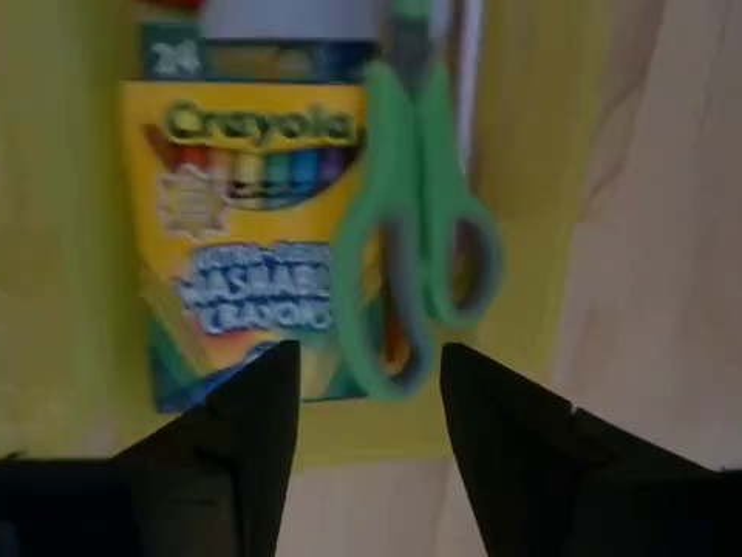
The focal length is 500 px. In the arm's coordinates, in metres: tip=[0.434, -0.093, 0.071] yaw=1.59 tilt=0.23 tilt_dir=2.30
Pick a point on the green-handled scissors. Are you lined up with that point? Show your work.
Green-handled scissors: at (415, 265)
Where the gripper would land: (339, 314)
Error right in the picture ~ 0.024 m
Error up in the picture ~ 0.015 m
Picture right, in the arm's axes = (cos(yaw), sin(yaw)) = (cos(1.59), sin(1.59)) = (-0.019, 1.000)
Picture up, in the arm's axes = (-sin(yaw), cos(yaw)) = (-1.000, -0.019)
Move = error right * picture right + error up * picture up = 0.024 * (-0.019, 1.000) + 0.015 * (-1.000, -0.019) = (-0.015, 0.024) m
Target = tip + move = (0.434, -0.093) + (-0.015, 0.024) = (0.419, -0.069) m
Length of the move = sqrt((-0.015)**2 + 0.024**2) = 0.028 m
Lined up (within 0.02 m)? 0.028 >= 0.02, so no
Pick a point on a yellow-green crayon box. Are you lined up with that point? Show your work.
Yellow-green crayon box: at (246, 232)
Where the gripper would land: (339, 314)
Error right in the picture ~ -0.027 m
Error up in the picture ~ 0.027 m
Picture right, in the arm's axes = (cos(yaw), sin(yaw)) = (cos(1.59), sin(1.59)) = (-0.019, 1.000)
Picture up, in the arm's axes = (-sin(yaw), cos(yaw)) = (-1.000, -0.019)
Move = error right * picture right + error up * picture up = -0.027 * (-0.019, 1.000) + 0.027 * (-1.000, -0.019) = (-0.026, -0.028) m
Target = tip + move = (0.434, -0.093) + (-0.026, -0.028) = (0.408, -0.121) m
Length of the move = sqrt((-0.026)**2 + (-0.028)**2) = 0.038 m
Lined up (within 0.02 m)? 0.038 >= 0.02, so no
